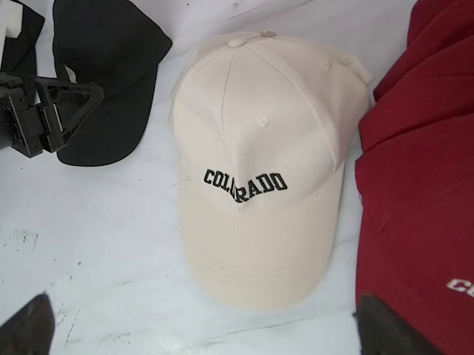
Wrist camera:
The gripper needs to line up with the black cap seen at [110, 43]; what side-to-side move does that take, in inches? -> left by 4.6
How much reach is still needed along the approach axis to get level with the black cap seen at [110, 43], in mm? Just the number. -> 328
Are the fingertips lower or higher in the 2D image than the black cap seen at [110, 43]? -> lower
